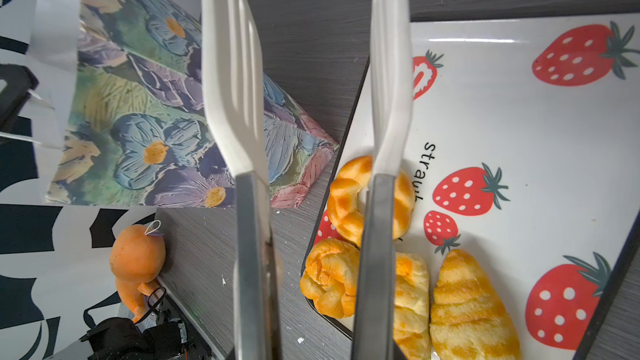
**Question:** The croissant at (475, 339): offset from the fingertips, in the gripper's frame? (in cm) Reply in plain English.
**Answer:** Measured from the fingertips in the end effector's frame, the croissant at (475, 339) lies 12.9 centimetres to the right, 10.1 centimetres down and 6.6 centimetres forward.

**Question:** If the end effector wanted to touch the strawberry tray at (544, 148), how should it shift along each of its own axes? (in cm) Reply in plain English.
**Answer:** Move the gripper 20.5 centimetres to the right, 2.0 centimetres up and 15.0 centimetres forward.

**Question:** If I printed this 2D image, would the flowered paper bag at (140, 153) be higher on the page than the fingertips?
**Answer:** Yes.

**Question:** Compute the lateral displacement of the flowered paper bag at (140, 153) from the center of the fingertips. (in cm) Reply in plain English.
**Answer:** Close to 13.1 centimetres to the left.

